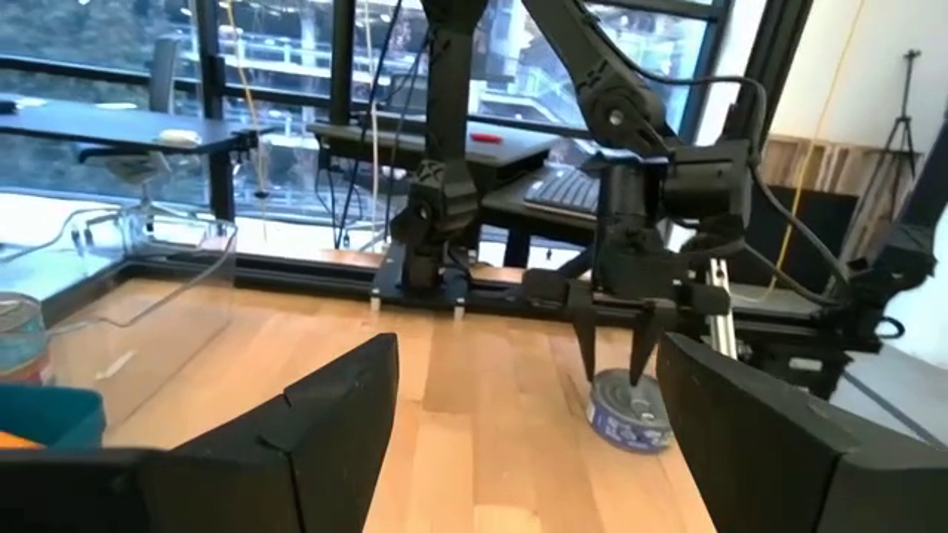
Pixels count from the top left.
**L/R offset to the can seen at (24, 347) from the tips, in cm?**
left by 34.3 cm

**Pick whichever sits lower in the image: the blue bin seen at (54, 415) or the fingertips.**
the blue bin seen at (54, 415)

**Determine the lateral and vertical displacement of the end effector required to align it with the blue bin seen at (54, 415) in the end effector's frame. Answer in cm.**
left by 29.4 cm and down by 14.3 cm

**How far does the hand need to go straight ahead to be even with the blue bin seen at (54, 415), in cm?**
16.7 cm

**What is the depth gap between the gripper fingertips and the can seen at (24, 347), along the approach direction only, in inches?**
8.2 in

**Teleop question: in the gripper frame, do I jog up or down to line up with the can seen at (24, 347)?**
down

